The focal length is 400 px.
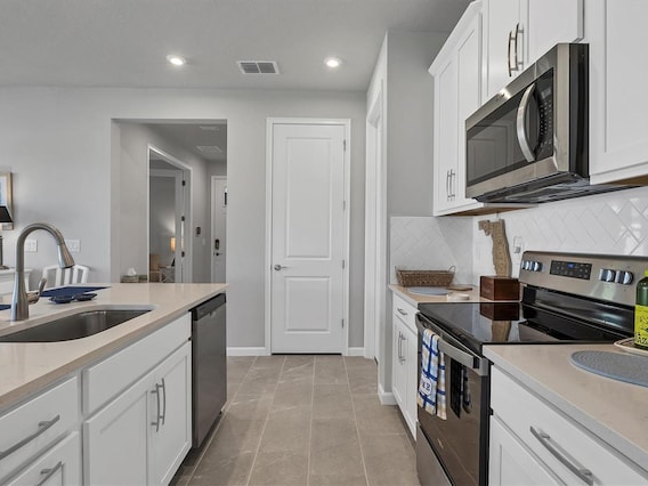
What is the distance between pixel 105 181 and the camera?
4.01m

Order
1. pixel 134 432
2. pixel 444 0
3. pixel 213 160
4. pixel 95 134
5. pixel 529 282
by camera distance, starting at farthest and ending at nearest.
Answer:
pixel 213 160 > pixel 95 134 > pixel 444 0 > pixel 529 282 > pixel 134 432

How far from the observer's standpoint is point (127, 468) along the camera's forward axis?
1381 millimetres

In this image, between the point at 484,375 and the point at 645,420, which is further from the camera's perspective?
the point at 484,375

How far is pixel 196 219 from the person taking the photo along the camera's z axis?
256 inches

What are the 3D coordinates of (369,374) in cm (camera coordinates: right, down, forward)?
(39, 114, 348)

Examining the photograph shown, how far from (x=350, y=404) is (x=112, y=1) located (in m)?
3.08

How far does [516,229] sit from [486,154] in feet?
2.05

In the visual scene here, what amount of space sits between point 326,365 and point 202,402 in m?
1.70

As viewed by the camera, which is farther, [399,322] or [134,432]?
[399,322]

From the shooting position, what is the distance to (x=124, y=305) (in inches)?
77.2

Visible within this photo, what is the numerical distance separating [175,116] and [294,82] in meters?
1.23

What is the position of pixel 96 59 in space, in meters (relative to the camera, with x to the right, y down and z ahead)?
(-1.88, -1.52, 3.37)

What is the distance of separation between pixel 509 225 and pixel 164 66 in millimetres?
3051

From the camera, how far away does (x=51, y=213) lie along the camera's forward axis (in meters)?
4.02

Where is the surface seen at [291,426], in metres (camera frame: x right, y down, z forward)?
(-0.20, 1.15, 2.54)

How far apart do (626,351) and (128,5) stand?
3.14m

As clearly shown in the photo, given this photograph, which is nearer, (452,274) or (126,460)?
(126,460)

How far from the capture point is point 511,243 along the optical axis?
7.43 ft

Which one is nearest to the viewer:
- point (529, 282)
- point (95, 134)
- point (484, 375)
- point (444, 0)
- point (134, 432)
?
point (484, 375)

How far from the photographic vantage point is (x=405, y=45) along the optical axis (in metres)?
2.85

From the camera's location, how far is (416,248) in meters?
2.82

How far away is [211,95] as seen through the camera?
399 cm
